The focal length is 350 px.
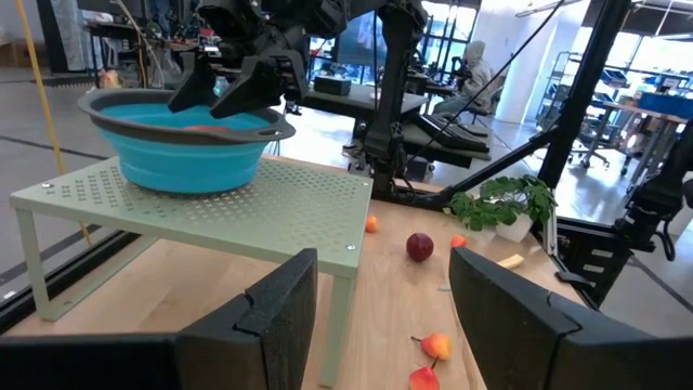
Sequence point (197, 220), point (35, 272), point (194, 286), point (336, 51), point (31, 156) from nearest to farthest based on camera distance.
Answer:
point (197, 220) < point (35, 272) < point (194, 286) < point (336, 51) < point (31, 156)

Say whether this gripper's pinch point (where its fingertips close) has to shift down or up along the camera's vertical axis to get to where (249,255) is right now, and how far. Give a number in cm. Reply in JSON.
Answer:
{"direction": "down", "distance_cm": 2.9}

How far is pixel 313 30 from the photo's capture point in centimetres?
47.8

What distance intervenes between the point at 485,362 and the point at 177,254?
52.2 centimetres

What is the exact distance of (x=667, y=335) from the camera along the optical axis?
6.349ft

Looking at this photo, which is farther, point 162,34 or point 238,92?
point 162,34

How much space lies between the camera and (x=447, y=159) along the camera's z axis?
1186 mm

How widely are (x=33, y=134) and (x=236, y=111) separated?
386.8 centimetres

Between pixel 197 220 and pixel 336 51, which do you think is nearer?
pixel 197 220

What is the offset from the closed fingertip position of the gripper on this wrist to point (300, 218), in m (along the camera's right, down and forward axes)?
(-0.059, 0.000, 0.245)

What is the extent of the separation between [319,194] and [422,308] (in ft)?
0.739

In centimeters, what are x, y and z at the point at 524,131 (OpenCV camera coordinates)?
(234.4, -89.9, 466.2)

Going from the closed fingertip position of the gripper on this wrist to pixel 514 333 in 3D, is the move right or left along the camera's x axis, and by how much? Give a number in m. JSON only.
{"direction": "right", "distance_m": 0.024}

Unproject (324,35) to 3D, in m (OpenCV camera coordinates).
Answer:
(-0.035, -0.232, 0.496)

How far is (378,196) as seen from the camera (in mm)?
836

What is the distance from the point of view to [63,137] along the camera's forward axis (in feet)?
10.291

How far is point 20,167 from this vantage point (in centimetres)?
253.0

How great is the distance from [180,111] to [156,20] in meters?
4.658

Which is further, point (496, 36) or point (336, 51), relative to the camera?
point (496, 36)

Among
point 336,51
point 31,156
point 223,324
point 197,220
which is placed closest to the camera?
point 223,324

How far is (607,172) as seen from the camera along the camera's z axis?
179.74 inches

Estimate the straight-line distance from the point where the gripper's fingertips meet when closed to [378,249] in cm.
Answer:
52.0

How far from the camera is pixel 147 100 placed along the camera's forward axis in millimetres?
427

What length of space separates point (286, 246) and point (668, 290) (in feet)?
10.398

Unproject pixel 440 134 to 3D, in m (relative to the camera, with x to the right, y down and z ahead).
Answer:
(0.306, -0.215, 1.180)

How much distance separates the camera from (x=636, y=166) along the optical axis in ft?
15.171

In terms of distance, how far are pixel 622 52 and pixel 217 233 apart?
19.310ft
